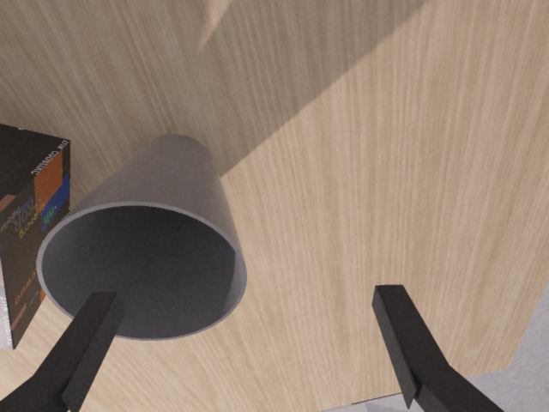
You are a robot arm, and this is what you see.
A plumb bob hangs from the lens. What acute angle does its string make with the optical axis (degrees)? 36 degrees
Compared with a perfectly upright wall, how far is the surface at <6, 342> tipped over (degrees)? 90 degrees
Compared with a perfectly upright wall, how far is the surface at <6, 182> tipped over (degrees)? 0 degrees
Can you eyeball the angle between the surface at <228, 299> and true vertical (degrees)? 7 degrees
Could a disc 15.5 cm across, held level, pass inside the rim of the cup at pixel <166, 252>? no
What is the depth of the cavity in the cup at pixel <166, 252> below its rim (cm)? 10.2 cm
